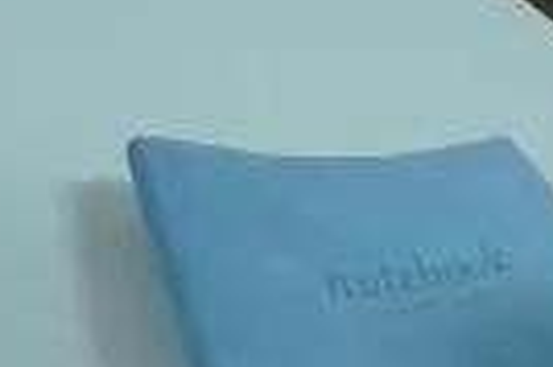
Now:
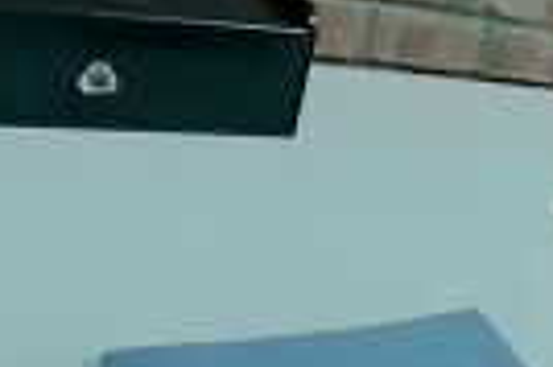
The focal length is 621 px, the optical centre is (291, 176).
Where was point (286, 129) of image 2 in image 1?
out of view
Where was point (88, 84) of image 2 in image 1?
out of view
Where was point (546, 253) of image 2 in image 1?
out of view
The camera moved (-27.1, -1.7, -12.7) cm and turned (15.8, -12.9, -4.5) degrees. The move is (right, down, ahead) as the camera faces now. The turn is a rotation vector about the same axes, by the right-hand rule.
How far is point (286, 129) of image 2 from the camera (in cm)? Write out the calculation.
Match in image 1: out of view, so can't triangulate
Depth by eye ≈ 38.0 cm
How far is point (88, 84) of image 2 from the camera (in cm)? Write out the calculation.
Match in image 1: out of view, so can't triangulate
Depth by eye ≈ 32.1 cm
